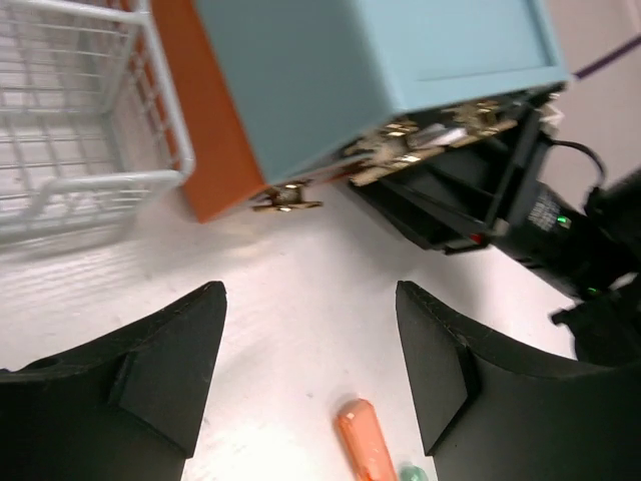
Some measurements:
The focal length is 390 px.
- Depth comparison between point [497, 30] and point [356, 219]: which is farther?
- point [356, 219]
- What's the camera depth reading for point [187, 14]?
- ~0.156 metres
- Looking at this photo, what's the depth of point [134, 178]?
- ~0.136 metres
